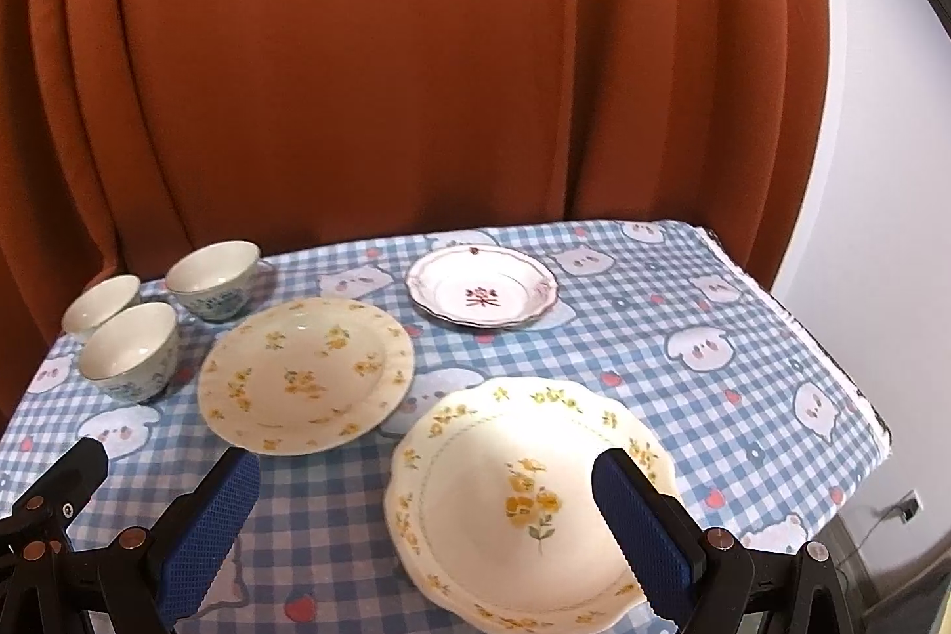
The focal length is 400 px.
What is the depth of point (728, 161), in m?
0.534
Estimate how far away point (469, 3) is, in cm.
38.5
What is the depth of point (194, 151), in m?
0.444
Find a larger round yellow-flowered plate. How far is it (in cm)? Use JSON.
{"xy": [499, 531], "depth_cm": 25.6}
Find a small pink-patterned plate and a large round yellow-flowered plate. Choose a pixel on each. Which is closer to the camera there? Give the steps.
Small pink-patterned plate: at (466, 285), depth ≈ 49.7 cm
Large round yellow-flowered plate: at (305, 374), depth ≈ 38.1 cm
Depths: 38.1 < 49.7
Closer to the camera: large round yellow-flowered plate
